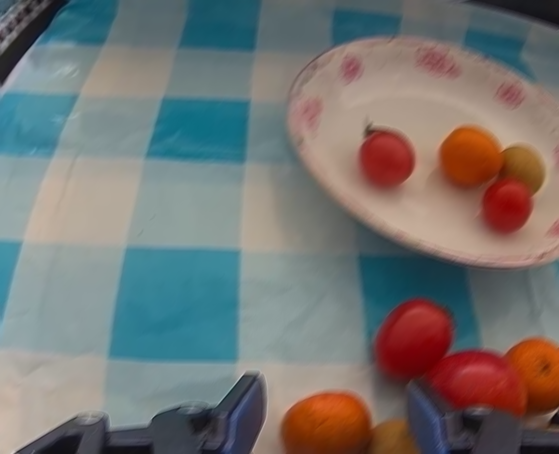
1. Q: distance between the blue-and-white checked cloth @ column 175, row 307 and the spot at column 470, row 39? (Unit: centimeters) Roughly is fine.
31 centimetres.
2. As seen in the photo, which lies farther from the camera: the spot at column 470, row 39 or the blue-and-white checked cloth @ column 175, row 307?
The spot at column 470, row 39.
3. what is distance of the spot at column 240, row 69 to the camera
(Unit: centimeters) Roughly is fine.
31 centimetres.
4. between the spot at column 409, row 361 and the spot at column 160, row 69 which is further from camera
The spot at column 160, row 69.
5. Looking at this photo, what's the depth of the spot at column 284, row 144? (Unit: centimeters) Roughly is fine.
27 centimetres.
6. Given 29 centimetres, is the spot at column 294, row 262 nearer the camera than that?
Yes.
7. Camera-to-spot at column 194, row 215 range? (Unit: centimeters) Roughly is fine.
23 centimetres.
